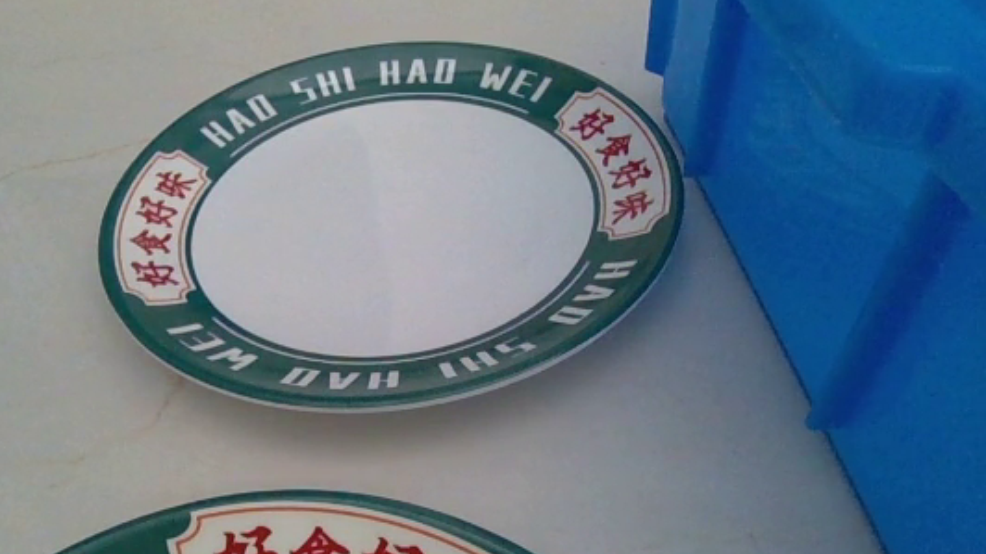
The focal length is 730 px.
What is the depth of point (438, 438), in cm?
18.4
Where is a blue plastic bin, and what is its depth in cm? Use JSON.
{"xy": [818, 37], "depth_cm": 11.9}
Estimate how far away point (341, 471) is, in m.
0.180
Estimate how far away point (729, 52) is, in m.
0.187
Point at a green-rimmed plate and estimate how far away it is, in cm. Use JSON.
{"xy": [393, 223], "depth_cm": 24.2}
